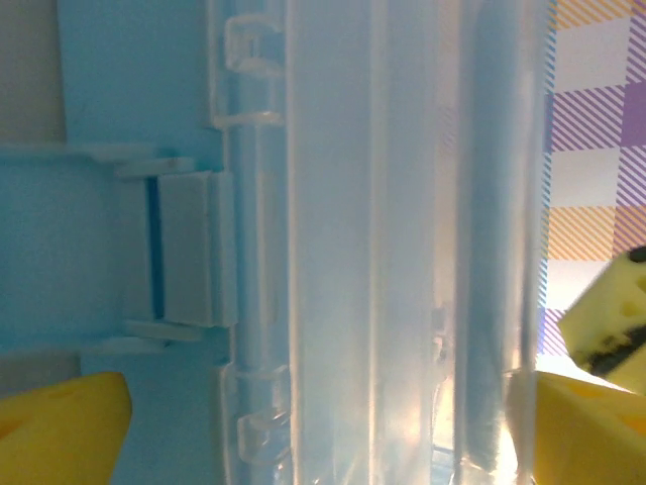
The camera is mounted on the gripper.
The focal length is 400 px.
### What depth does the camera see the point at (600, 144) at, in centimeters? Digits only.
58.7

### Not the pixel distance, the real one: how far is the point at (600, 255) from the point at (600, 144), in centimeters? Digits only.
17.0

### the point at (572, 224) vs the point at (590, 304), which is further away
point at (572, 224)

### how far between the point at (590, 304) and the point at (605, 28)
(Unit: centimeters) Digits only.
63.3

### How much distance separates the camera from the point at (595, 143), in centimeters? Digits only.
59.0

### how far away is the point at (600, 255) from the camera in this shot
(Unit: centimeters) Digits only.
61.8

